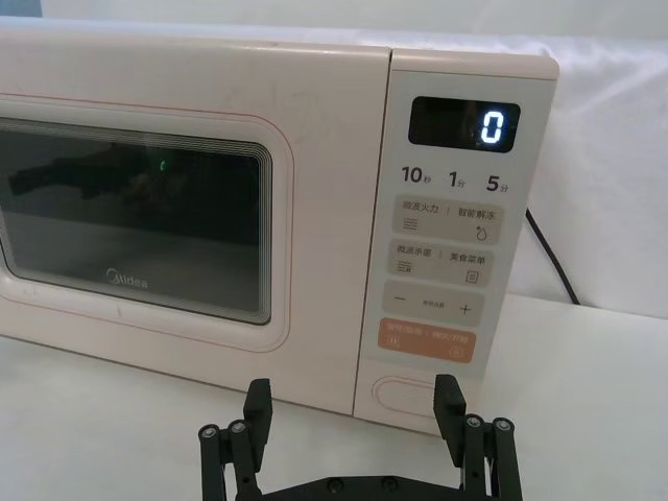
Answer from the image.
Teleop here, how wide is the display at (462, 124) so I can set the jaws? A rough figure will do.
Approximately 2 cm.
